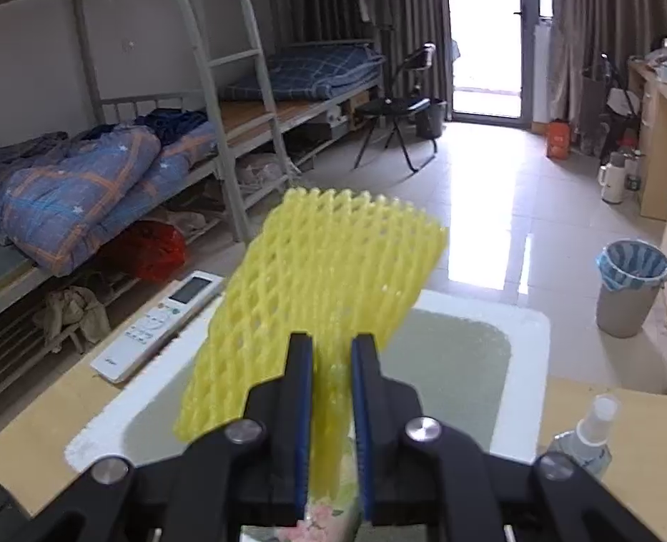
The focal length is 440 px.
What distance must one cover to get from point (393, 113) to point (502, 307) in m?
2.543

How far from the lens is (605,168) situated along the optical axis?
2.042 meters

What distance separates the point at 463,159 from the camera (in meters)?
2.715

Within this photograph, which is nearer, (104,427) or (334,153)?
(104,427)

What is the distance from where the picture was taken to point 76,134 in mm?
2090

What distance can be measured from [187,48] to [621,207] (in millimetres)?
2937

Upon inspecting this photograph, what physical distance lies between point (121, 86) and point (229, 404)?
8.977 feet

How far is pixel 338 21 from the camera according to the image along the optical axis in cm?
326.6

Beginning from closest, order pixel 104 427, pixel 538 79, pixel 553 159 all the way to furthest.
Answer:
pixel 104 427 < pixel 553 159 < pixel 538 79

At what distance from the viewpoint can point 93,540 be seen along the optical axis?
4.8 cm

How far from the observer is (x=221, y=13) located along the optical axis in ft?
9.129

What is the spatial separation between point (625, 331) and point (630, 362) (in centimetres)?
12.8

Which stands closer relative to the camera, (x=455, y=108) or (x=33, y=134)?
(x=33, y=134)

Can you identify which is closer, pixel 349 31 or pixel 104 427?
pixel 104 427

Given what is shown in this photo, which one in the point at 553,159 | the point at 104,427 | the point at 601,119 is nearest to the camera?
the point at 104,427

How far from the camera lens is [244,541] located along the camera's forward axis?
0.126 m

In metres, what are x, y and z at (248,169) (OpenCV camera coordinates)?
(-0.440, -0.522, 2.192)

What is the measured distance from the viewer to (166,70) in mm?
2535

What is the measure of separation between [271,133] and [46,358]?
1431 mm

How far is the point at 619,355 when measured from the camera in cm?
124.6

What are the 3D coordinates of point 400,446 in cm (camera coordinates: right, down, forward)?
(1.2, 3.3, 7.7)

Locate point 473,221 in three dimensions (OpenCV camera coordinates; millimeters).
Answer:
(689, -237, 2073)
